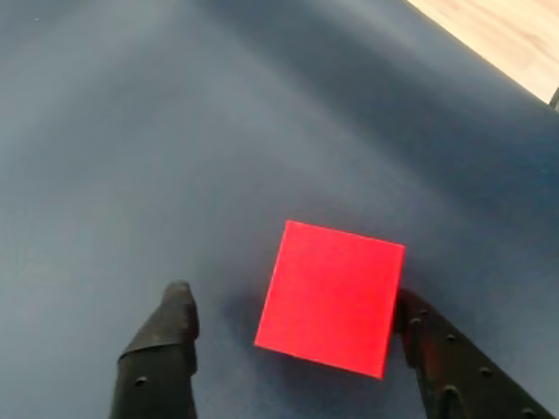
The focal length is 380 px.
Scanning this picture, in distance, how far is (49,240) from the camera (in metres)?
0.169

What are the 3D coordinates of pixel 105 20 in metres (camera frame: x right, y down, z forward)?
(-0.082, -0.090, 0.184)

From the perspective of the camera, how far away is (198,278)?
156 mm

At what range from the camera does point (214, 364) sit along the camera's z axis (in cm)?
15.0

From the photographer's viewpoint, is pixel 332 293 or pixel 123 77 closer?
pixel 332 293

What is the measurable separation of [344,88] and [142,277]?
0.377ft

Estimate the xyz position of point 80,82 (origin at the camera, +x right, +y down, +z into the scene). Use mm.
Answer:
(-90, -59, 180)

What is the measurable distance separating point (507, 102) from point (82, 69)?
0.191m

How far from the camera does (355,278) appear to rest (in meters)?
0.118

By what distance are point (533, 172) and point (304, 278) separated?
104 millimetres

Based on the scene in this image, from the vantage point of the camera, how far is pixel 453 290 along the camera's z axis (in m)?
0.140

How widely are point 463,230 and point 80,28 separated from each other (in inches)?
7.71

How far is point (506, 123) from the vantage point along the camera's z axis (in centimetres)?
14.8

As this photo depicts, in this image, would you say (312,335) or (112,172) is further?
(112,172)

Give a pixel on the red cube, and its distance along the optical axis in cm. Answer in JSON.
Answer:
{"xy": [330, 298], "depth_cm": 11.8}

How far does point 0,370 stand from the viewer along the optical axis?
162mm

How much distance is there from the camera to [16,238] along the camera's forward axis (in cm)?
17.1
